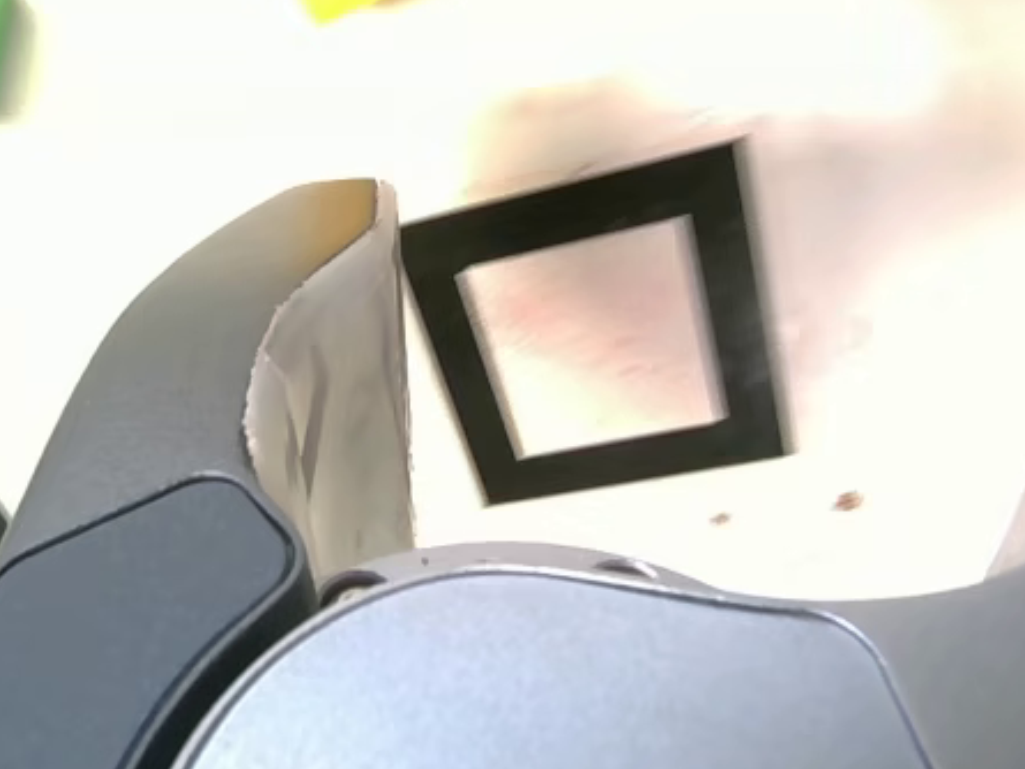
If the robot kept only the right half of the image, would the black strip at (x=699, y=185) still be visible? yes
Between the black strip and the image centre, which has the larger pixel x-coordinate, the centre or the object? the object
